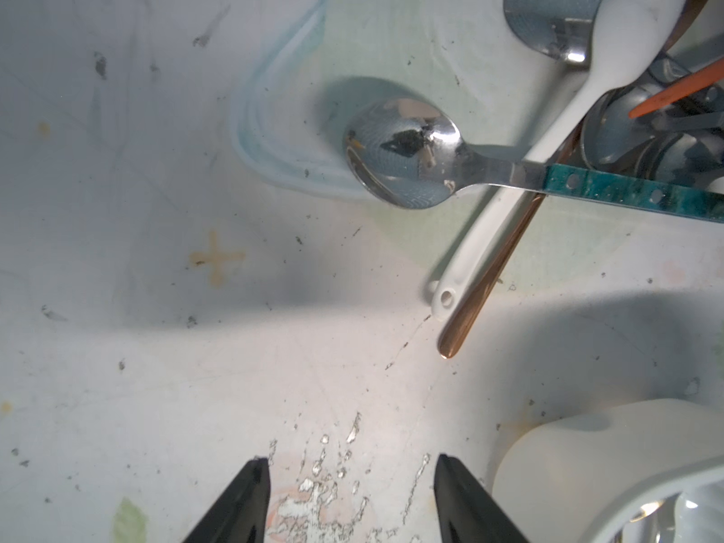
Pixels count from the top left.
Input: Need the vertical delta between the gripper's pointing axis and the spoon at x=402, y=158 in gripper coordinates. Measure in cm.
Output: 7.4 centimeters up
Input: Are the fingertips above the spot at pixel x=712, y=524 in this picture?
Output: Yes
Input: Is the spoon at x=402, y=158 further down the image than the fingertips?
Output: No
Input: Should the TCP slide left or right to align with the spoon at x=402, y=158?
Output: Right
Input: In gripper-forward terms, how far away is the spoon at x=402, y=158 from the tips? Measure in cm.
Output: 7.7 centimeters
